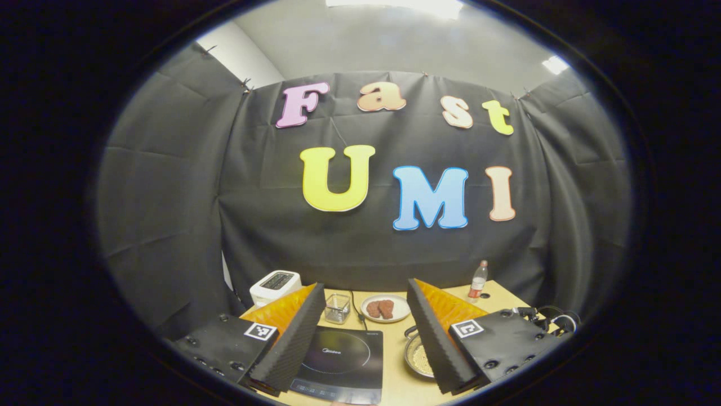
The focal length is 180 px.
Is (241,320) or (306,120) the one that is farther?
(306,120)

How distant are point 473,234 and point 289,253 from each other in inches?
36.63

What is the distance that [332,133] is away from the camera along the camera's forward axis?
803 mm

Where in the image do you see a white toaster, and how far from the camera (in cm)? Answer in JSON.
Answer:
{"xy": [275, 284], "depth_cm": 56.9}

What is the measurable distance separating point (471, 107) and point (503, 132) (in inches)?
9.94

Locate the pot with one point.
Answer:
(418,355)

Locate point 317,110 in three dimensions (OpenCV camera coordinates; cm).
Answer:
(-22.7, -57.7, 80.8)

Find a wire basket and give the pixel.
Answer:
[337,308]

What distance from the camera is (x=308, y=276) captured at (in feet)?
2.777

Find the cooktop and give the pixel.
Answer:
(341, 360)

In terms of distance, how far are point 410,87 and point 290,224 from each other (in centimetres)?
105.2

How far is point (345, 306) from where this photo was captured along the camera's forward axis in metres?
0.595

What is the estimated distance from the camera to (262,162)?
0.826 m

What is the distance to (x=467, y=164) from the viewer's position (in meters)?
0.752

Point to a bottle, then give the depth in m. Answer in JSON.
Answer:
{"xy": [477, 279], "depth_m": 0.585}

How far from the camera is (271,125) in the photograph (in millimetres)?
815

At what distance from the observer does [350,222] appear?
80.4cm

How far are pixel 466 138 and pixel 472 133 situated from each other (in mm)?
66

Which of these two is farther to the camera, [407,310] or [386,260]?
[386,260]

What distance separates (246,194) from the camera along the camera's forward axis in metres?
0.831

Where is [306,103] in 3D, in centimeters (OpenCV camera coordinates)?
(-30.5, -64.9, 81.6)
